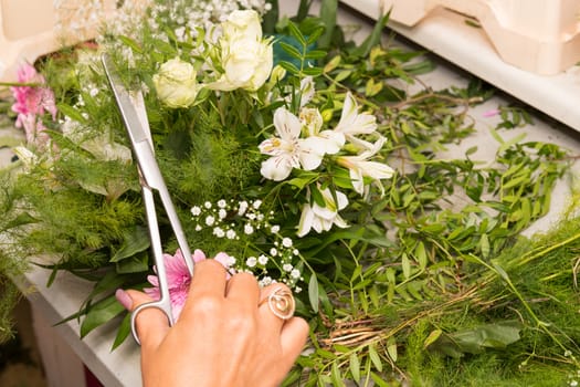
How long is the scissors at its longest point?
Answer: Approx. 18.4 cm
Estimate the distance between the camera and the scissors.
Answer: Approx. 84.7 cm
